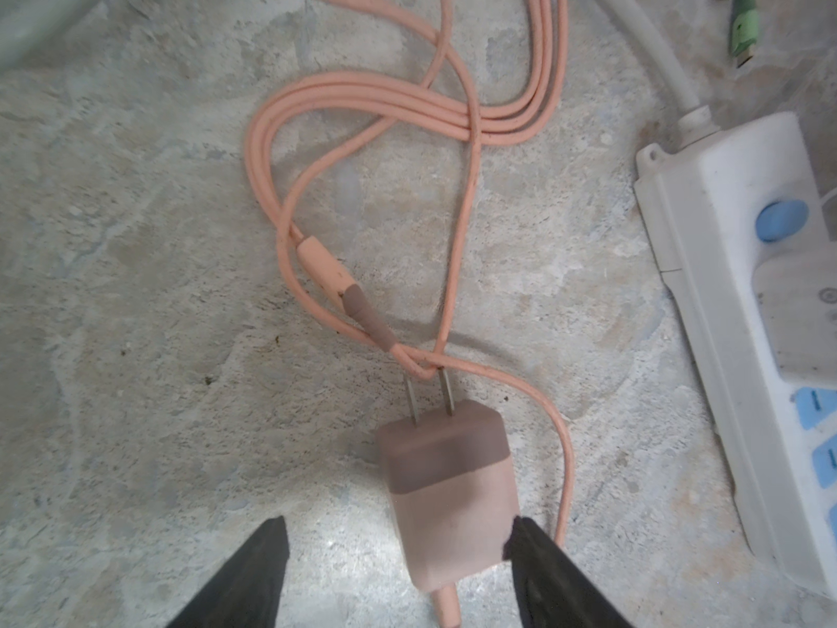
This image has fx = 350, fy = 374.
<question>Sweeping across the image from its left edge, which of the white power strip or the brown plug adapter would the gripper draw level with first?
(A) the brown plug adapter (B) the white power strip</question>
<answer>A</answer>
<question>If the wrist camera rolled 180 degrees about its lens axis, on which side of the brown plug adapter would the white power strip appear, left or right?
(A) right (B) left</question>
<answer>B</answer>
